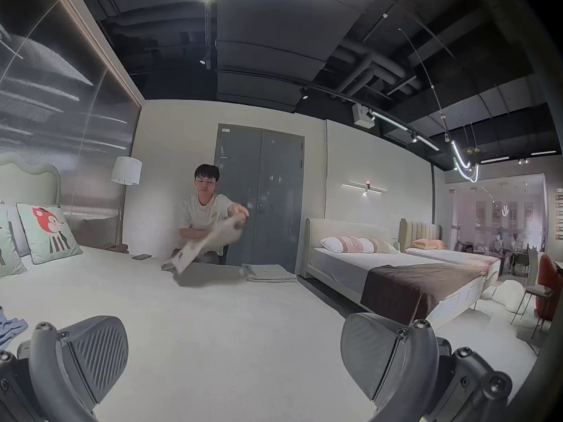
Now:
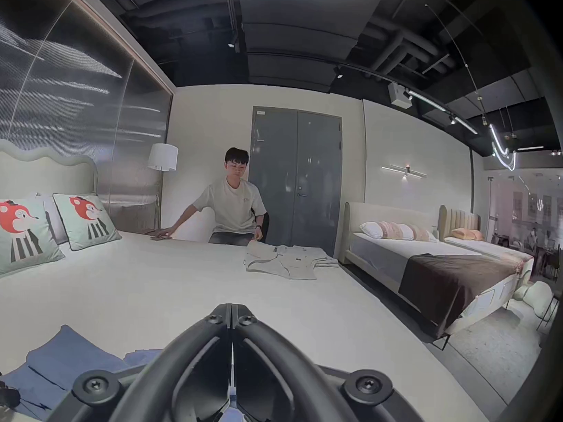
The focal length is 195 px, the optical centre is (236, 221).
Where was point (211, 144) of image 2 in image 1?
[175, 159]
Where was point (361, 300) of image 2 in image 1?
[319, 313]
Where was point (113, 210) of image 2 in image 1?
[75, 223]
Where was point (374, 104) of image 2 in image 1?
[337, 124]
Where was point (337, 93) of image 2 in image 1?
[301, 113]
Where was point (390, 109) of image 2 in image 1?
[353, 129]
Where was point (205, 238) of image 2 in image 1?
[166, 254]
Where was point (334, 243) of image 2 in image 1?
[296, 258]
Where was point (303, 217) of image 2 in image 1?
[264, 233]
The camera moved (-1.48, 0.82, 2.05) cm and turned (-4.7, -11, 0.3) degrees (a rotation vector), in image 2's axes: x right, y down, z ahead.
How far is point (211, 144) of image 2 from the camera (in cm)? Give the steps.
Match in image 1: (175, 159)
Lens distortion: small
Corrected for the turn = (175, 159) rotated by (4.7, 11, -0.3) degrees = (213, 144)
Parallax in x = 213 - 211 = 2 px, too small to triangulate
Depth by eye: about 279.3 cm
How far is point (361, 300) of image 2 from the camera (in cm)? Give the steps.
Match in image 1: (319, 313)
Lens distortion: too large to triangulate
Depth by eye: about 58.1 cm
